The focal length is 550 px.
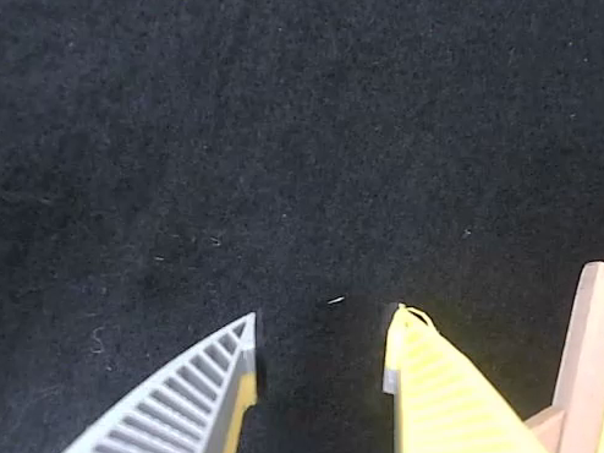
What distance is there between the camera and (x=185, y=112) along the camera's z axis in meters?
0.145

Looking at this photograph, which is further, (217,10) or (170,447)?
(217,10)

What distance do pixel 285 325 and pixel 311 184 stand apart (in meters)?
0.037

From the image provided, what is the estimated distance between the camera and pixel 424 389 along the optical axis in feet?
0.335

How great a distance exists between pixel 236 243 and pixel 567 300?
0.087 m

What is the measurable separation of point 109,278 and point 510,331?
0.103 metres

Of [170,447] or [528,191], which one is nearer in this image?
[170,447]

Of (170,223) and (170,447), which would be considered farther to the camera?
(170,223)

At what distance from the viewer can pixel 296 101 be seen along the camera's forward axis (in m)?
0.147

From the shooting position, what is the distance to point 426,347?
11.4 centimetres

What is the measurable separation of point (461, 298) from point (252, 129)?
69mm

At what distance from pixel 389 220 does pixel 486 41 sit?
0.056 metres

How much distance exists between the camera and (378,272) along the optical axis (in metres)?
0.143

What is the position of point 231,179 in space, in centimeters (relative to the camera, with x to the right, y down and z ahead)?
(-1.8, -1.2, 14.3)

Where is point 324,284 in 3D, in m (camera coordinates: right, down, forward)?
(0.006, 0.015, 0.141)

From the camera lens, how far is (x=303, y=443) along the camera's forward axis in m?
0.136

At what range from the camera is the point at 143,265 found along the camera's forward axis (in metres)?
0.138

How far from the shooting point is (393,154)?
0.147m

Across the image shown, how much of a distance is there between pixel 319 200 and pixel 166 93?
4.8 centimetres

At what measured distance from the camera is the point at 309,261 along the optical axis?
0.465 feet

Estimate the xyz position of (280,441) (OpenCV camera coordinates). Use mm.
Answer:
(-5, 53, 135)
